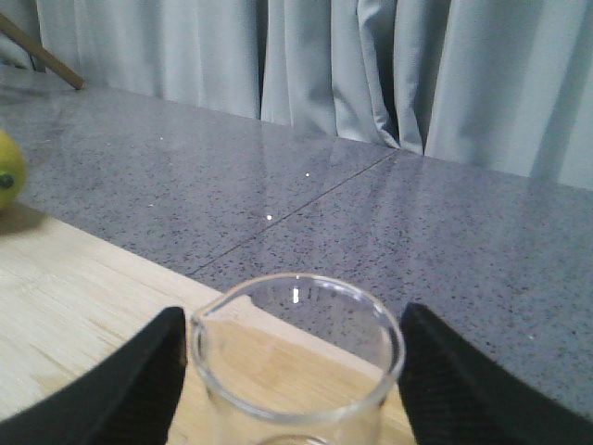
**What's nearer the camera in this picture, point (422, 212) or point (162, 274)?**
Point (162, 274)

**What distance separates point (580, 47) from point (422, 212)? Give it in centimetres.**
22.5 centimetres

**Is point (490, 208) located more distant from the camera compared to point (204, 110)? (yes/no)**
No

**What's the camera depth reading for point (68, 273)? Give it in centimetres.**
23.0 centimetres

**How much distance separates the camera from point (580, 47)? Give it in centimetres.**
41.5 centimetres

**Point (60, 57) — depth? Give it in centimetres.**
80.0 centimetres

